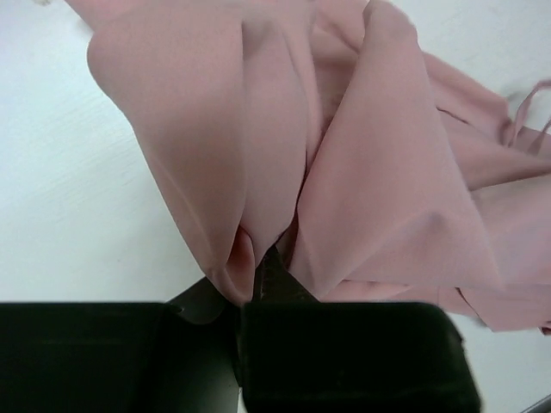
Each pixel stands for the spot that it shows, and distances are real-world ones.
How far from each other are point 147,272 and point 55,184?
111 mm

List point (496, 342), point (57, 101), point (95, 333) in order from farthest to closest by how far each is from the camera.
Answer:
point (496, 342) → point (57, 101) → point (95, 333)

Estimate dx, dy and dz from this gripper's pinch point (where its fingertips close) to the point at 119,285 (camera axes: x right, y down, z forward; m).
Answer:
(-0.138, 0.054, 0.162)

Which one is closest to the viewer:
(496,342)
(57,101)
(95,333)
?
(95,333)

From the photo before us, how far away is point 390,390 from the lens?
2.8cm

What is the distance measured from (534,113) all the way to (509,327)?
0.238m

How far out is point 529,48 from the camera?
13.10 inches

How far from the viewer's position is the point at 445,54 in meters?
0.321

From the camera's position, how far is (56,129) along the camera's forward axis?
11.01 inches

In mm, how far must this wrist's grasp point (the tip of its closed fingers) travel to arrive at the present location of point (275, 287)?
60

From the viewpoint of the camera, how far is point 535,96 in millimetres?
339

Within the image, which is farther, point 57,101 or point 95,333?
point 57,101

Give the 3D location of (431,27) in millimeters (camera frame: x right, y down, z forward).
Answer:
(150, -171, 314)

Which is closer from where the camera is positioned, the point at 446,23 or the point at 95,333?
the point at 95,333

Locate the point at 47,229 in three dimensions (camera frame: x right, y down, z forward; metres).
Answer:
(-0.199, 0.018, 0.293)

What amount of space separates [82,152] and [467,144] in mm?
333

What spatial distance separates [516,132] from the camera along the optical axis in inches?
12.56

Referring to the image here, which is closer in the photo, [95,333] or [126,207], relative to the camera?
[95,333]

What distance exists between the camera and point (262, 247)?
138mm

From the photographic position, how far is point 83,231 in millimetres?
298

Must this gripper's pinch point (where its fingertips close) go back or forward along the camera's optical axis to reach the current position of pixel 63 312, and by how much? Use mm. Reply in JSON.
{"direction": "back", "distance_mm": 116}

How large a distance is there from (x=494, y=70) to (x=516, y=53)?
0.092ft

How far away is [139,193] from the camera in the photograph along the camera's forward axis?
0.299 m

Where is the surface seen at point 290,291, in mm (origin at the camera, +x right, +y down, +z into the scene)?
(5, 21, 87)

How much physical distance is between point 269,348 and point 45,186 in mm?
324

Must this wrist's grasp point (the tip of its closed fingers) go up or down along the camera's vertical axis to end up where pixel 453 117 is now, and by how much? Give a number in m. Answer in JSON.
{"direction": "up", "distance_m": 0.101}

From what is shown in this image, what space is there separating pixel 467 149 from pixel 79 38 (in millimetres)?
339
